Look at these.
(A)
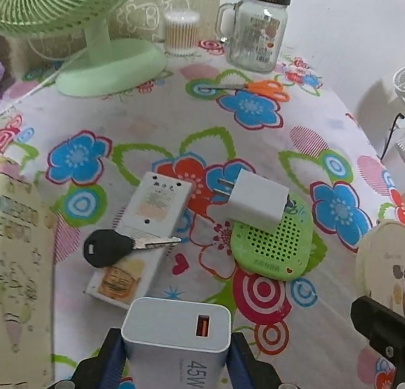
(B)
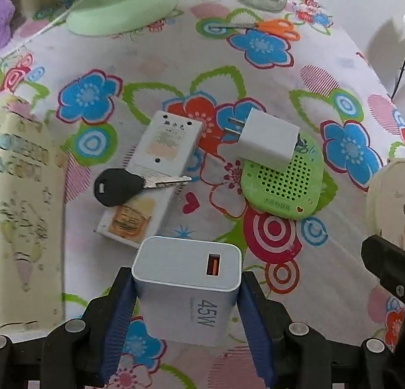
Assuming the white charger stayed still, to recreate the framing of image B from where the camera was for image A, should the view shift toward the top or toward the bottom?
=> toward the bottom
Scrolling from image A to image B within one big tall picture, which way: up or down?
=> down
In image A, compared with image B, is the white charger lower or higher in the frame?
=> lower
